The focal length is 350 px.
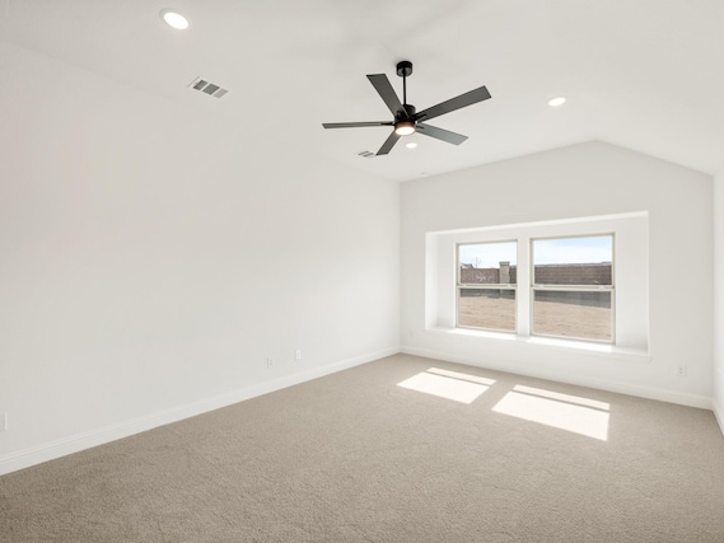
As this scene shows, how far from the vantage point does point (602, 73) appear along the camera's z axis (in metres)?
2.57

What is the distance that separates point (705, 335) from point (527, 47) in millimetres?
3548

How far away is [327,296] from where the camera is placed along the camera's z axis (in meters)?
4.96

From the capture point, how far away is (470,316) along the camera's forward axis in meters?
6.03

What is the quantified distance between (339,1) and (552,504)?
10.9 feet

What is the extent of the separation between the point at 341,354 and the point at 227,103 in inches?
139

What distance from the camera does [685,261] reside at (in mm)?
3781

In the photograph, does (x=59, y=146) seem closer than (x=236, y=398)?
Yes

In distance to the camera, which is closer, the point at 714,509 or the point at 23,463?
the point at 714,509

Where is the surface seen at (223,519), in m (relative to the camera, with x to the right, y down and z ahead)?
(-0.81, 1.44, 2.02)

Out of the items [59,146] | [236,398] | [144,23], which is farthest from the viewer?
[236,398]

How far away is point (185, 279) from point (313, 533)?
2543 mm

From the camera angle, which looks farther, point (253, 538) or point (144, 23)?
point (144, 23)

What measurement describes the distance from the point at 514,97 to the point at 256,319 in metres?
3.51

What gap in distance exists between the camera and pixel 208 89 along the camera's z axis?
313 centimetres

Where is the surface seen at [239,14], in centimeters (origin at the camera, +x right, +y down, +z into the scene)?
(-77, -161, 217)

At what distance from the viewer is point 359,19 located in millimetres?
2202

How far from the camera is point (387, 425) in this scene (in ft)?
10.8

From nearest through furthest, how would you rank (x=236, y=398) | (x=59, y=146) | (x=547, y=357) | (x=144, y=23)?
(x=144, y=23) < (x=59, y=146) < (x=236, y=398) < (x=547, y=357)

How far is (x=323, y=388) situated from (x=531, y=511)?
268 cm

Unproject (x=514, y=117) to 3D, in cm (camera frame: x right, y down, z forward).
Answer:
(158, -159, 362)

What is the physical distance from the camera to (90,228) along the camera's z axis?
2.87 metres

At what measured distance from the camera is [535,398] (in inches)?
157
